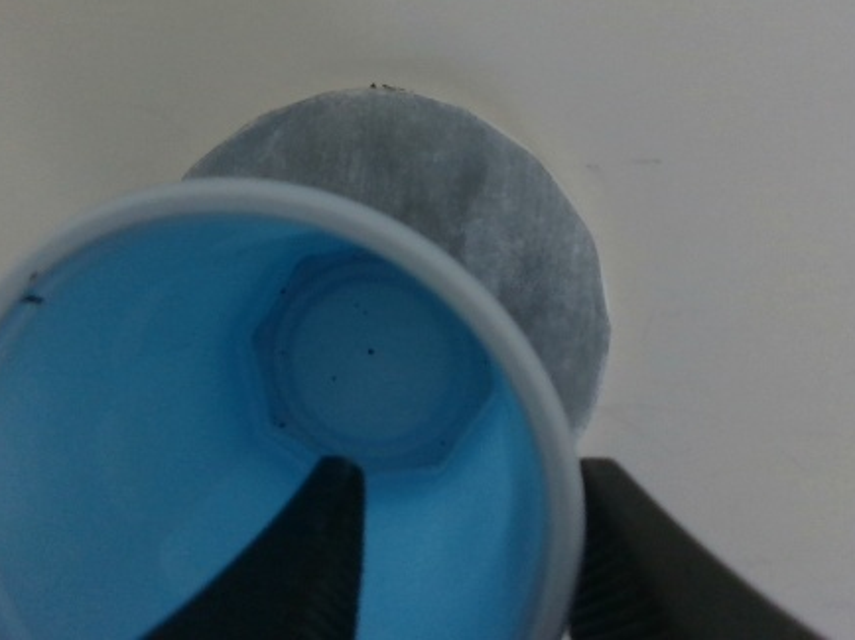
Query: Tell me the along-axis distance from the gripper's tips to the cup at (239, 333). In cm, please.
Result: 4.1
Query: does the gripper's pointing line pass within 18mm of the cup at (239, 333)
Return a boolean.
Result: False
